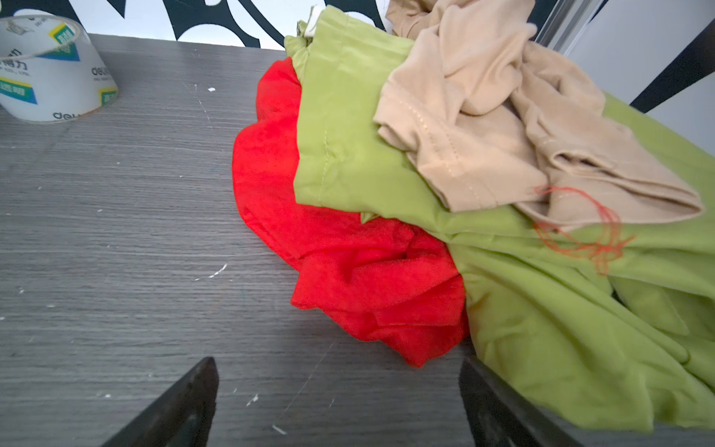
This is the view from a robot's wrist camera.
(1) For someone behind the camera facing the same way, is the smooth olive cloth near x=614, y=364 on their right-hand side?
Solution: yes
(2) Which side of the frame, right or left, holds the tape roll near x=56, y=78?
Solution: left
